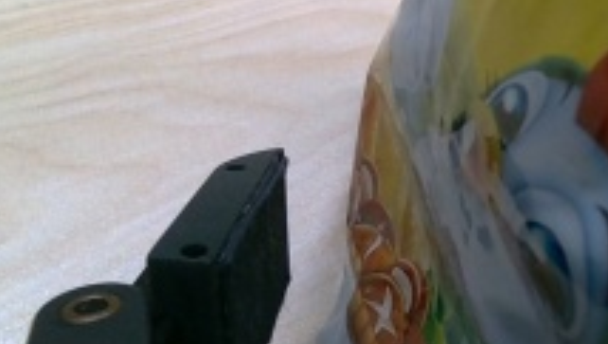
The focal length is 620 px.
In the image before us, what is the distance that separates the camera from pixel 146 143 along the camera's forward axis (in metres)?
0.149

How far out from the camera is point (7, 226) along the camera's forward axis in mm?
132

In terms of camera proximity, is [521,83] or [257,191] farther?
[257,191]

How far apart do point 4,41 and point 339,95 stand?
8.2 centimetres

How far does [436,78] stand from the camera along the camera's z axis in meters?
0.076

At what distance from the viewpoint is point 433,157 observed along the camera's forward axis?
3.03 inches

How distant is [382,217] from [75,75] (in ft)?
0.313

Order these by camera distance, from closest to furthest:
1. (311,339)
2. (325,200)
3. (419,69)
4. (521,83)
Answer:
(521,83) → (419,69) → (311,339) → (325,200)

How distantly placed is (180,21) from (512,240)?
0.445 feet

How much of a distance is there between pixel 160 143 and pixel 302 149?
3.3cm

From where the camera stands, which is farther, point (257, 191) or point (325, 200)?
point (325, 200)

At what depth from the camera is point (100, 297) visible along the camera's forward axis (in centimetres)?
8.0

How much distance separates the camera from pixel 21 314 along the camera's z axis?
0.122m

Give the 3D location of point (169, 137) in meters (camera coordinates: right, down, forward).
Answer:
(-0.031, -0.008, 0.151)

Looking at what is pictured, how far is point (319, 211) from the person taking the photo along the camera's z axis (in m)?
0.145

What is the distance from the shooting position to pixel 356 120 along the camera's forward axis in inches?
6.40

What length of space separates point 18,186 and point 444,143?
0.327 feet

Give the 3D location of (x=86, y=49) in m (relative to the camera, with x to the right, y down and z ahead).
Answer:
(-0.053, -0.030, 0.164)

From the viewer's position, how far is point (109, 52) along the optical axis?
165mm

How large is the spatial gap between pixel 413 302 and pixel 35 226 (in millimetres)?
84

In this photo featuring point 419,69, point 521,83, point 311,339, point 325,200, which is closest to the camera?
point 521,83

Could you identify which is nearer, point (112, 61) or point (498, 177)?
point (498, 177)

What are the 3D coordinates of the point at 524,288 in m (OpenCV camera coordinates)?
(0.022, 0.012, 0.059)
